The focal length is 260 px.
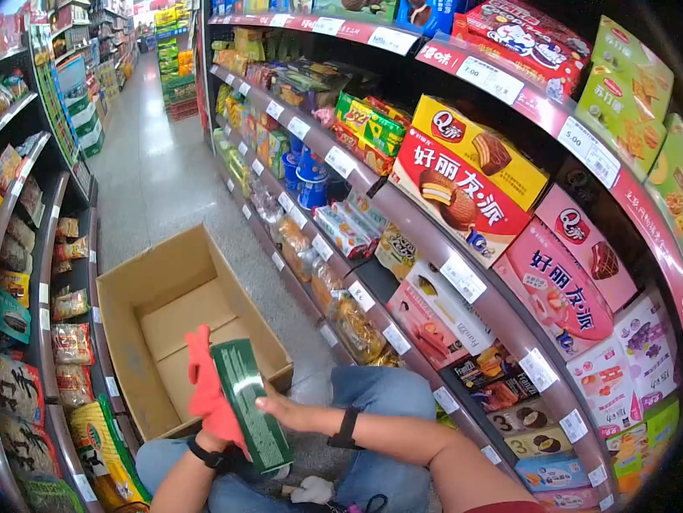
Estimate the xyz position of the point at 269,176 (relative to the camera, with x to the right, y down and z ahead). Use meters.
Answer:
(-0.257, -0.291, 0.894)

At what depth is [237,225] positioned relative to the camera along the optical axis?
122.5 cm

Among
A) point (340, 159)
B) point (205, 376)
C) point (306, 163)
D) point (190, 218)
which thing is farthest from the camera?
point (190, 218)

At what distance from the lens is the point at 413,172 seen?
0.417 m

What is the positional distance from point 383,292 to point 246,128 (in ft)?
2.716

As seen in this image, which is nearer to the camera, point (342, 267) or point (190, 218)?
point (342, 267)

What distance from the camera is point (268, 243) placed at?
1.180m

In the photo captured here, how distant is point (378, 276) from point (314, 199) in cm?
30.5

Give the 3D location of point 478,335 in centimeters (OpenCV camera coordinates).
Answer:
(25.3, 14.5, 42.1)

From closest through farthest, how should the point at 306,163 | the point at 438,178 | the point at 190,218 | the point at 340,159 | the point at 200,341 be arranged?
the point at 200,341
the point at 438,178
the point at 340,159
the point at 306,163
the point at 190,218

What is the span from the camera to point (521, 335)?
1.089ft

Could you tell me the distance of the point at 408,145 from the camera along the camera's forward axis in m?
0.405

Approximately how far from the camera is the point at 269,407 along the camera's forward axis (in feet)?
1.036

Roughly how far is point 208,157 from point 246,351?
5.365ft

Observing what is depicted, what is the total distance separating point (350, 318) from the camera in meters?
0.706

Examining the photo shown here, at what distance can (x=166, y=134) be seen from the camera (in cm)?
167.0

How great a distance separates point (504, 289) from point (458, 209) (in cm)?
14.8

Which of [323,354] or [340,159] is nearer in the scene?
[340,159]

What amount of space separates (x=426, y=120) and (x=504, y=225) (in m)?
0.196

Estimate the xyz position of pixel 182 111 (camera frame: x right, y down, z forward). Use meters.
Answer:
(-1.342, -1.251, 1.691)

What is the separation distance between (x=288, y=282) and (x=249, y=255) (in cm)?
23.5

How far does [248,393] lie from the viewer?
31.5 cm

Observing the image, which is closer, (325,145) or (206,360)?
(206,360)
